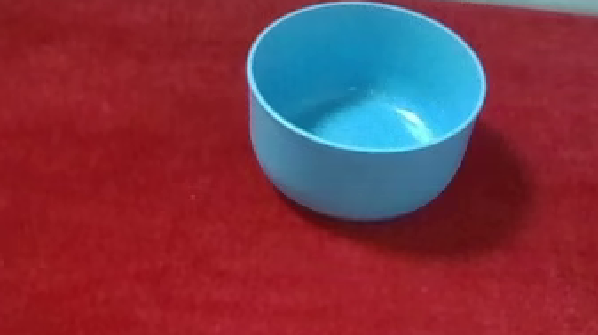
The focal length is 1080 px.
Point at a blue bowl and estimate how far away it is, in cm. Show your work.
Location: (366, 91)
Edge pixels: (251, 110), (478, 110)
Span in pixels = 478 - 251 = 227 px
True span: about 11.0 cm
Distance = focal length * true span / span in pixels = 1080 * 11.0 / 227 = 52.3 cm
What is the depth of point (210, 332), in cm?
47.7
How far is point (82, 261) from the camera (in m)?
0.499
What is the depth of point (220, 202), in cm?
52.9
